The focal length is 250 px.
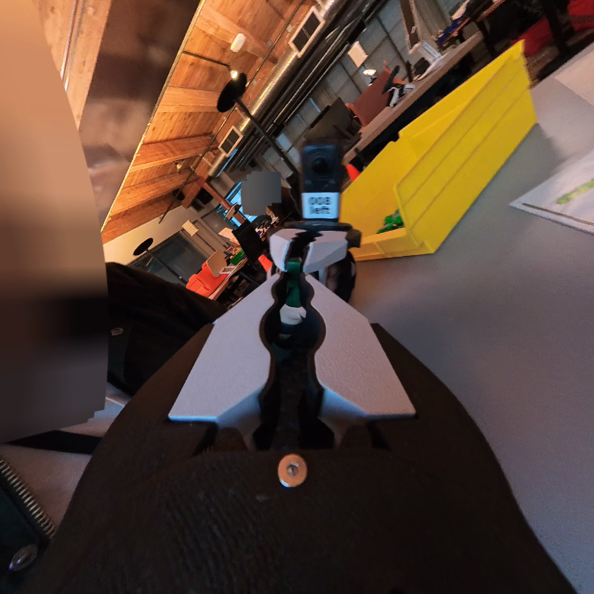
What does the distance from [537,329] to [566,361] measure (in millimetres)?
27

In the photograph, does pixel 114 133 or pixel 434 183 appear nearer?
pixel 434 183

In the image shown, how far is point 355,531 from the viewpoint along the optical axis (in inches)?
1.67

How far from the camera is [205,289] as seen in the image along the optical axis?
2.958 m

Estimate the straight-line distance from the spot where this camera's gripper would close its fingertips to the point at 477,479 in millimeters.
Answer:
120

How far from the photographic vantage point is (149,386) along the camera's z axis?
0.235 ft

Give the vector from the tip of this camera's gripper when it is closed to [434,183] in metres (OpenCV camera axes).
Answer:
(0.161, -0.118, 0.137)

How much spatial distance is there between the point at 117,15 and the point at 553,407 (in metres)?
3.892

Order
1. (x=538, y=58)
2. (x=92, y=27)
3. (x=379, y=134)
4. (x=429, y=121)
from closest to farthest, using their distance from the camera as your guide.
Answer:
(x=429, y=121) < (x=379, y=134) < (x=92, y=27) < (x=538, y=58)

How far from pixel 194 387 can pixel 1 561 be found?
0.246 metres

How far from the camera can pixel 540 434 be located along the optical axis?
13.0 centimetres

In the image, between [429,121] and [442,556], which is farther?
[429,121]

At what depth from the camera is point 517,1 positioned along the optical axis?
2728mm

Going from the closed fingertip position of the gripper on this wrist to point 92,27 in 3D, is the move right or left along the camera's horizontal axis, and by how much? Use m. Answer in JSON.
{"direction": "left", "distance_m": 1.845}

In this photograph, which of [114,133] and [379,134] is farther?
[114,133]

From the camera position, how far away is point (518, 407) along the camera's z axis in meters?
0.144

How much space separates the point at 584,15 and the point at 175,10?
12.502 ft

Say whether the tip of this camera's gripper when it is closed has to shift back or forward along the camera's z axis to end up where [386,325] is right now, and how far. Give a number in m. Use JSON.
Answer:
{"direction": "forward", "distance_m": 0.125}

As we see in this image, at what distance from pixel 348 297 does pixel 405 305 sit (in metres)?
0.070

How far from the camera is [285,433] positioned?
239mm

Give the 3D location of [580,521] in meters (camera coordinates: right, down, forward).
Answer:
(0.117, 0.093, 0.103)

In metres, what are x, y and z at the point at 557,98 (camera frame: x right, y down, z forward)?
(0.376, -0.286, 0.360)

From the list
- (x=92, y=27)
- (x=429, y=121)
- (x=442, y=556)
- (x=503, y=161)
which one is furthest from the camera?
(x=92, y=27)

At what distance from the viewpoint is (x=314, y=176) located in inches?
10.38

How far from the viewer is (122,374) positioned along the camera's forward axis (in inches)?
10.67

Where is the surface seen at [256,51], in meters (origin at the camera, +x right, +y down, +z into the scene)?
(-0.746, -4.542, 4.605)

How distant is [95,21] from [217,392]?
3727 mm
